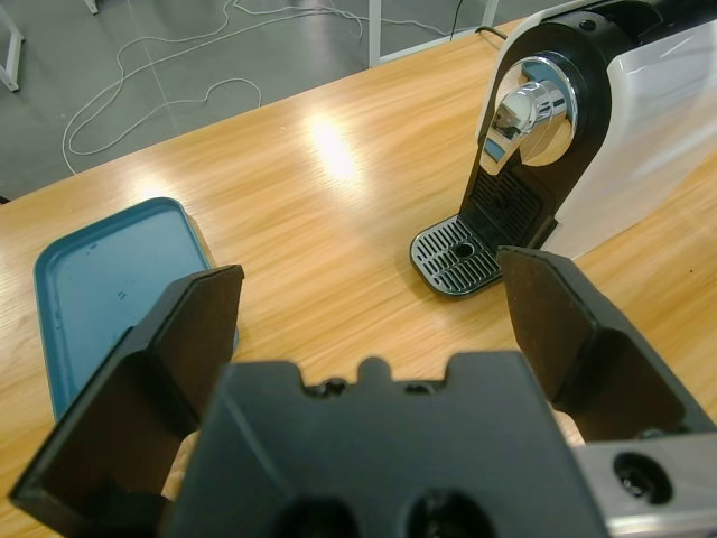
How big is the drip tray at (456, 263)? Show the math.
Physical size ~ 8.0 cm
Edge pixels: (433, 227), (475, 290)
Size in the image = sqrt((475 - 433)**2 + (290 - 227)**2) = 76 px
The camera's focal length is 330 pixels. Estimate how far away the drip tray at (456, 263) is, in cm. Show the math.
Depth = focal length * physical size / size in the image = 330 * 8.0 / 76 = 34.7 cm
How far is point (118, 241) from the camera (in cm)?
38.2
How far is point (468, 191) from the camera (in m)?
0.318
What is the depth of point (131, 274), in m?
0.362
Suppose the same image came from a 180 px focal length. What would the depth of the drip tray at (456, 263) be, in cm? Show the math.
Depth = focal length * physical size / size in the image = 180 * 8.0 / 76 = 18.9 cm
